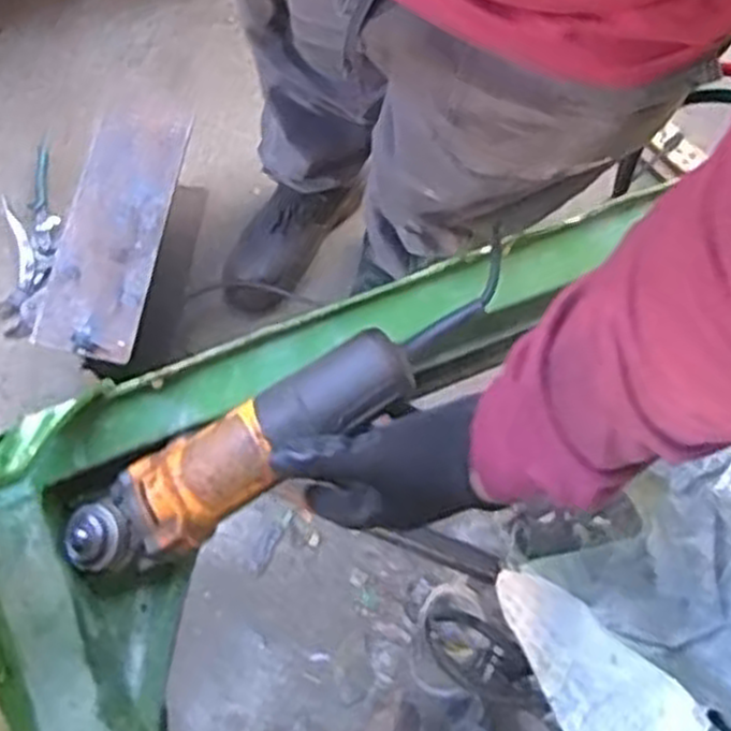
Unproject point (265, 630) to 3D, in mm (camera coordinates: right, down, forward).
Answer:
(-139, 330, 1209)

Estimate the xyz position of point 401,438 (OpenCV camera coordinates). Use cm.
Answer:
(1.9, 3.6, 52.3)

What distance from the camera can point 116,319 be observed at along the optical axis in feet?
3.300

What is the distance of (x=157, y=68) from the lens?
1.338 m

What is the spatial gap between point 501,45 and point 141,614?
1.595ft

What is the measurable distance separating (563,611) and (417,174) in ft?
1.283

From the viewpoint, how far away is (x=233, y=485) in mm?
595

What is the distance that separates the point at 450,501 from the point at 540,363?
11.9cm

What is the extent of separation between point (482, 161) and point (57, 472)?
1.289 ft

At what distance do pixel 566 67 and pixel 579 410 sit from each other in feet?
0.753

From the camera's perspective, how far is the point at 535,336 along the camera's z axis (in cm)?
47.7

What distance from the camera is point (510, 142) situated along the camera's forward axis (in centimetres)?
61.8

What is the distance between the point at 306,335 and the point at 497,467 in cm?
19.7

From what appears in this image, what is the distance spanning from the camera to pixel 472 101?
596mm

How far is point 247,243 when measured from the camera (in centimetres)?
123.1

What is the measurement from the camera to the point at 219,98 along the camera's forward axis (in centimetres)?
134.7

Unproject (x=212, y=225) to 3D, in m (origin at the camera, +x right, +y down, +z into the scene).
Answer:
(-0.246, -0.228, 1.303)

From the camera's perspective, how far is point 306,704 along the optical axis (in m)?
1.202
